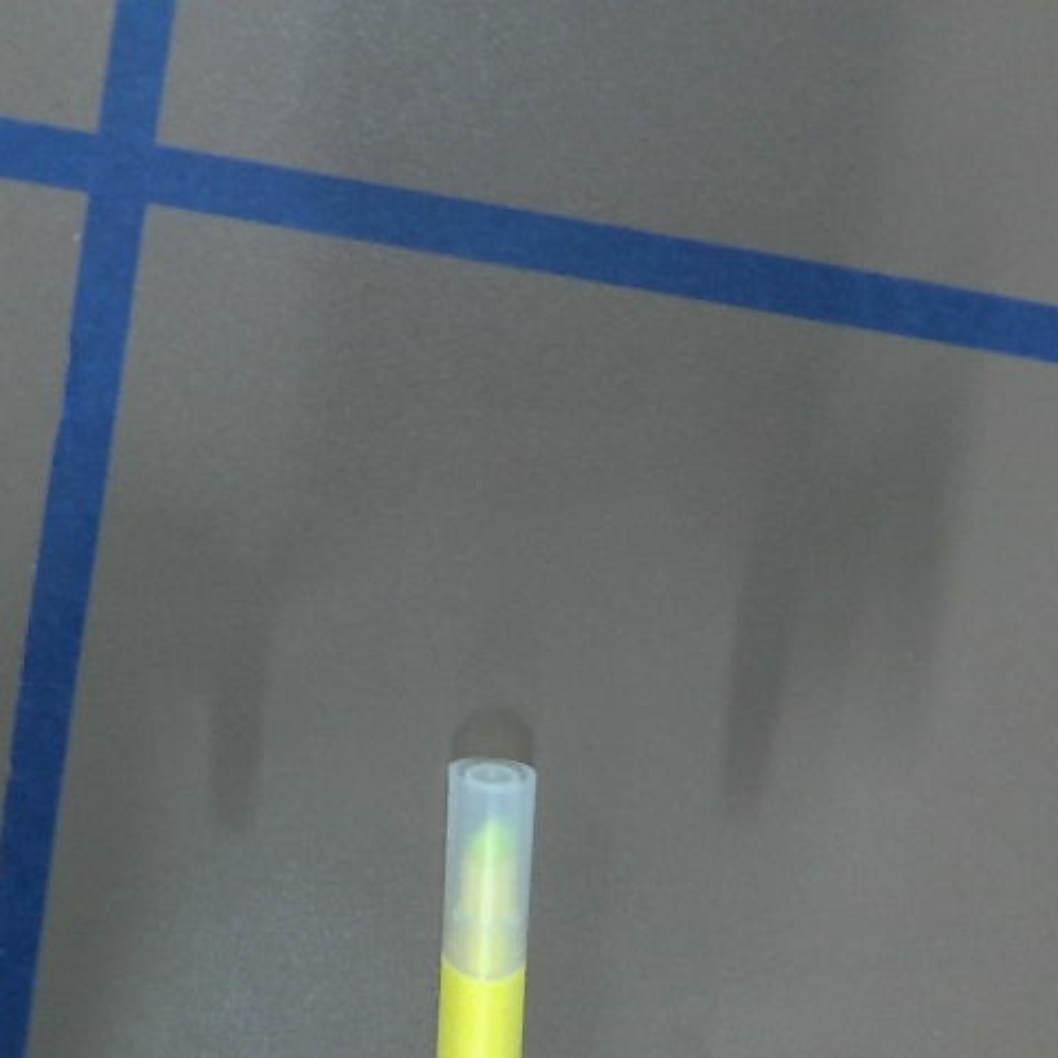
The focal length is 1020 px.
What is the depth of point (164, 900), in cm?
19.1
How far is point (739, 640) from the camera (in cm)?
19.0
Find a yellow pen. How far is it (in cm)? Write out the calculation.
Position in the image: (488, 792)
Opposite edges: (443, 907), (526, 910)
Apparent span = sqrt((526 - 443)^2 + (910 - 907)^2) = 83 px
Physical span: about 1.5 cm
Distance = focal length * physical span / apparent span = 1020 * 1.5 / 83 = 18.4 cm
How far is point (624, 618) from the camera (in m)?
0.19
